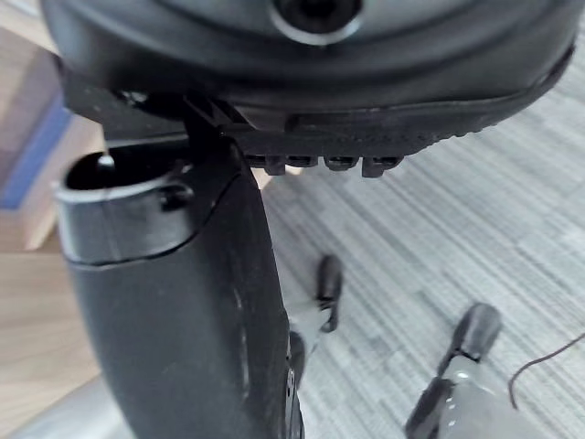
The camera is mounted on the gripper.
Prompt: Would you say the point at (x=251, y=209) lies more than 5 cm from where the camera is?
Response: yes

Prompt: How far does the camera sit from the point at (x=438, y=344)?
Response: 63.8 cm or so.

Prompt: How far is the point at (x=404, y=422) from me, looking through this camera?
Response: That's 65.5 cm.

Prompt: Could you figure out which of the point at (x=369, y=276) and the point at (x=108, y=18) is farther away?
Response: The point at (x=369, y=276) is more distant.

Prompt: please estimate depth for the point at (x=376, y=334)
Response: 71.0 cm or so.

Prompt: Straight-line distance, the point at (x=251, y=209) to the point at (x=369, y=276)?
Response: Around 71.2 cm.

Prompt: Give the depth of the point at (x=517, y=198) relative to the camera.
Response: I'd say 59.3 cm.

